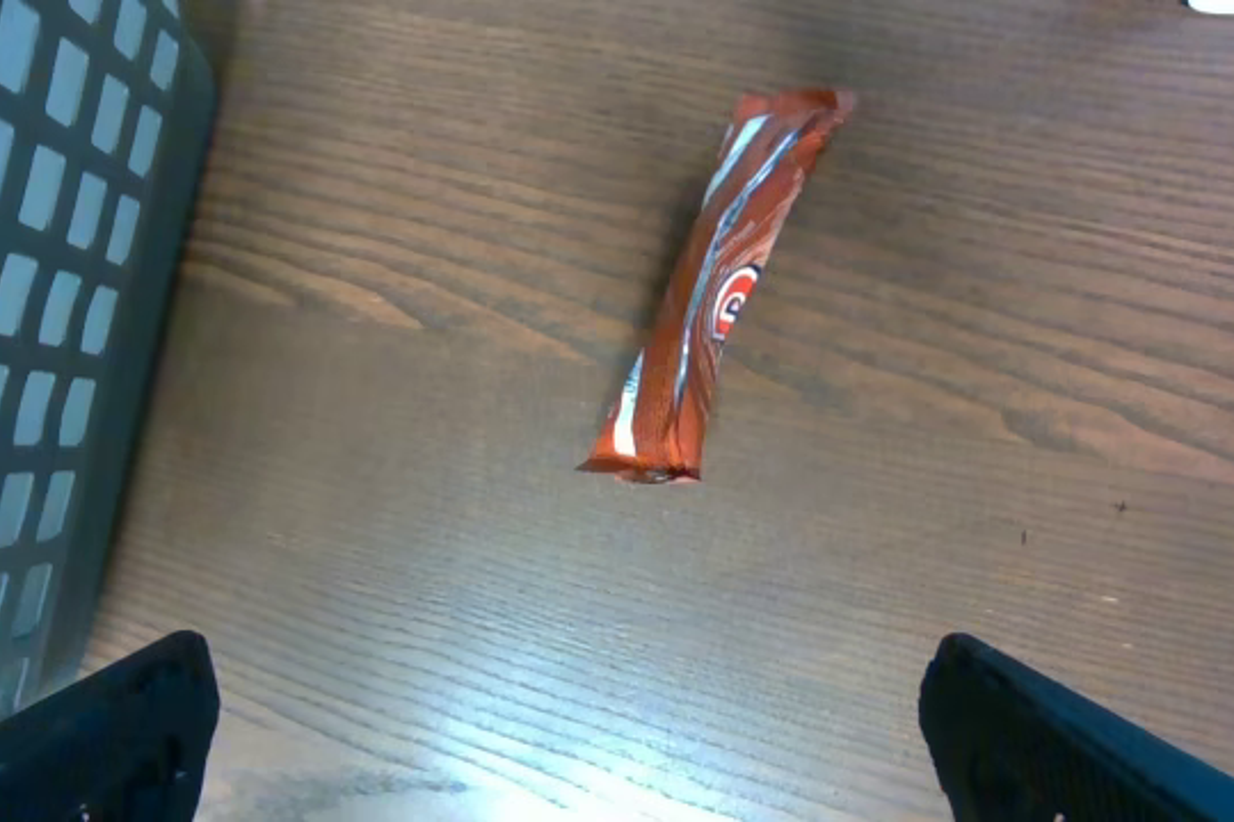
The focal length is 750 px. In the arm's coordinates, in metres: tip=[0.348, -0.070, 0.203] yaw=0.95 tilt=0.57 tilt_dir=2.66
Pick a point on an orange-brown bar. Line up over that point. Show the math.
Orange-brown bar: at (647, 444)
Going straight down, the gripper lands at: (607, 552)
Offset right in the image ≈ 0.016 m
Offset up in the image ≈ 0.042 m
Image right, in the arm's axes = (cos(yaw), sin(yaw)) = (cos(0.95), sin(0.95)) = (0.582, 0.813)
Image up, in the arm's axes = (-sin(yaw), cos(yaw)) = (-0.813, 0.582)
Move = offset right × image right + offset up × image up = 0.016 × (0.582, 0.813) + 0.042 × (-0.813, 0.582) = (-0.025, 0.037) m
Target = tip + move = (0.348, -0.070) + (-0.025, 0.037) = (0.323, -0.033) m
Distance to move = √((-0.025)² + 0.037²) = 0.045 m
Already lined up (within 0.02 m)? 0.045 ≥ 0.02, so no
